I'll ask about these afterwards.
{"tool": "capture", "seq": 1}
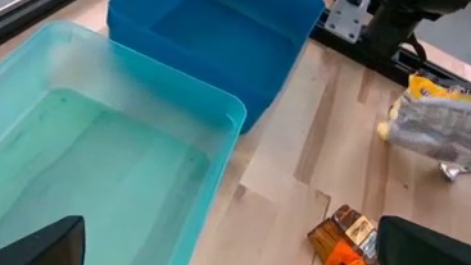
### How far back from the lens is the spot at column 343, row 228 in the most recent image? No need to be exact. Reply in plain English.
Measured from the camera, the spot at column 343, row 228 in the most recent image is 35 centimeters away.

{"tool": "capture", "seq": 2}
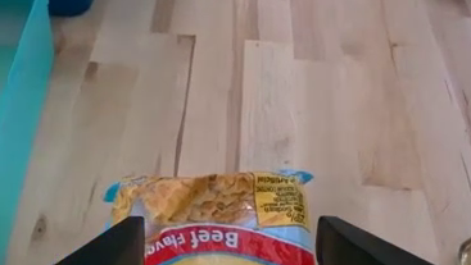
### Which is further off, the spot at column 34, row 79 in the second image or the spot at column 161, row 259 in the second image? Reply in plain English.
Checking the spot at column 34, row 79 in the second image against the spot at column 161, row 259 in the second image, the farther from the camera turns out to be the spot at column 34, row 79 in the second image.

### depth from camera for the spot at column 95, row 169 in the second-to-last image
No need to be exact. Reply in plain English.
The spot at column 95, row 169 in the second-to-last image appears at a camera distance of 34 centimeters.

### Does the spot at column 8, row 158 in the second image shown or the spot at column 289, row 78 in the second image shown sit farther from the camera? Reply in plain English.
Looking at the spot at column 8, row 158 in the second image shown and the spot at column 289, row 78 in the second image shown, the one further back is the spot at column 289, row 78 in the second image shown.

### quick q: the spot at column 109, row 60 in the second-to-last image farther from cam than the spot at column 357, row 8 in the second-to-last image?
Nope.

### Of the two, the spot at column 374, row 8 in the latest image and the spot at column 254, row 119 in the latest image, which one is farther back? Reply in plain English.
Of the spot at column 374, row 8 in the latest image and the spot at column 254, row 119 in the latest image, the more remote from the camera is the spot at column 374, row 8 in the latest image.

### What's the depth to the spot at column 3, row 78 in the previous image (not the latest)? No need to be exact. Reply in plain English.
The spot at column 3, row 78 in the previous image (not the latest) sits 31 centimeters from the camera.

